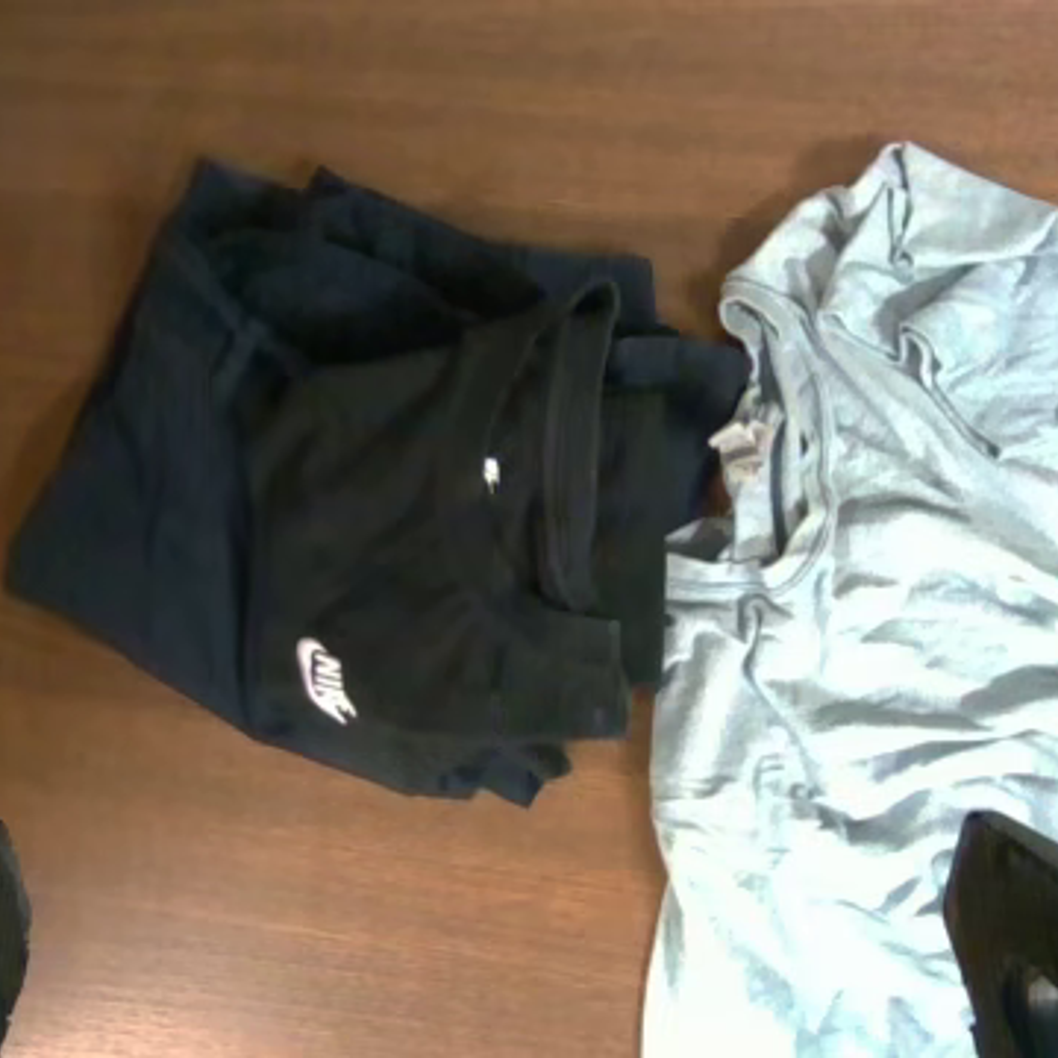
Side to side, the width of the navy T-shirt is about two hundred ninety-six millimetres.
